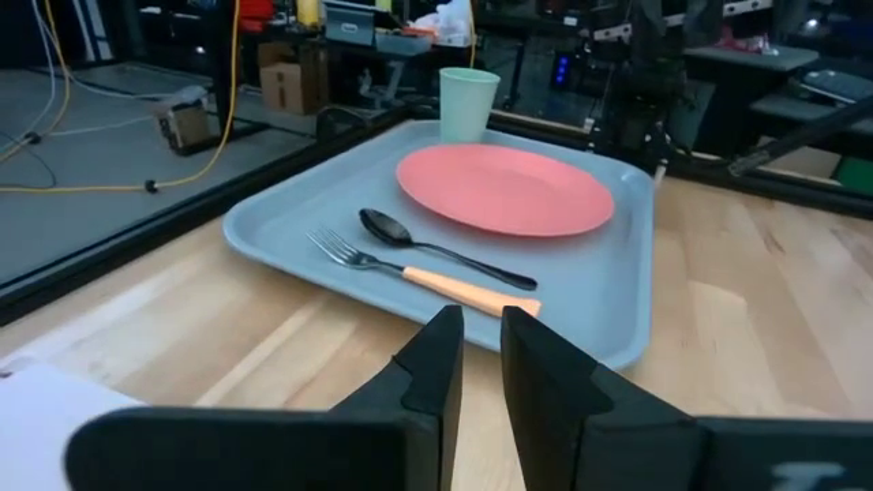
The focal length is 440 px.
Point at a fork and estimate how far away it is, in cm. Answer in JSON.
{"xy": [468, 293], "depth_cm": 35.4}
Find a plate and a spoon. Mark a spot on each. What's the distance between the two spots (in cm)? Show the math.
Plate: at (510, 191), depth ~ 53.6 cm
Spoon: at (377, 222), depth ~ 42.0 cm
Difference across the image ~ 15.2 cm
Depth difference = 53.6 - 42.0 = 11.6 cm
Straight-line distance = sqrt(difference across the image**2 + depth difference**2) = sqrt(15.2**2 + 11.6**2) = 19.1 cm
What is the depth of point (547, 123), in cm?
77.3
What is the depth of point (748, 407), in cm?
30.2
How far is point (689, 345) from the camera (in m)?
0.350
